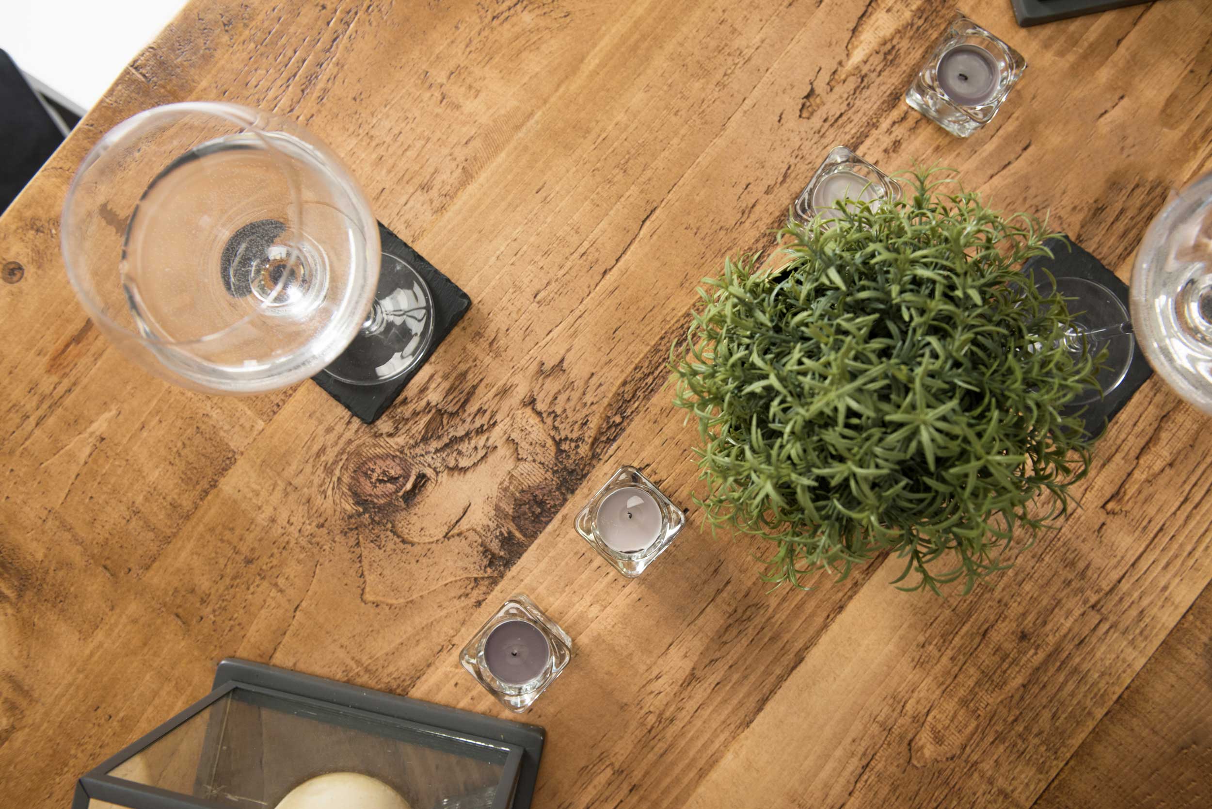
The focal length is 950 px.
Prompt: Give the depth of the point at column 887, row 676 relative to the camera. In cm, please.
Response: It's roughly 53.0 cm from the lens.

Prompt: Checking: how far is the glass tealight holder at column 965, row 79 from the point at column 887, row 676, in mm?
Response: The distance is about 333 mm.

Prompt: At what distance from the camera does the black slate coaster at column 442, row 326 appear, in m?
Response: Maybe 0.539 m.

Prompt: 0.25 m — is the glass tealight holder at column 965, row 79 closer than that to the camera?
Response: No

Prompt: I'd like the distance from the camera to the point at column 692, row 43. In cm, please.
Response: It's about 53.7 cm away.

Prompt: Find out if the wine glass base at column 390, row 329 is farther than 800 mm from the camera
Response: No

